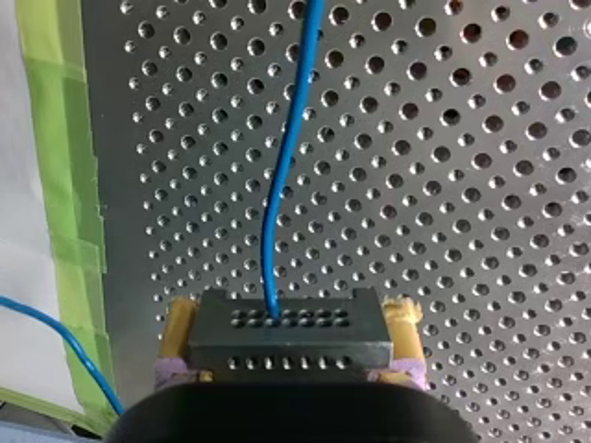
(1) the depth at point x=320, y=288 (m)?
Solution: 0.358
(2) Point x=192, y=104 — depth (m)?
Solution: 0.308
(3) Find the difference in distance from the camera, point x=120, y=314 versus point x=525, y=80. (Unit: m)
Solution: 0.163
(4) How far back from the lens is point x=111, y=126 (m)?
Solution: 0.330
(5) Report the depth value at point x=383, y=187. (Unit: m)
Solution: 0.306
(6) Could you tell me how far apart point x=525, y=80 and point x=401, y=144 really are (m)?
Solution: 0.065
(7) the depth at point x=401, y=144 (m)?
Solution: 0.293
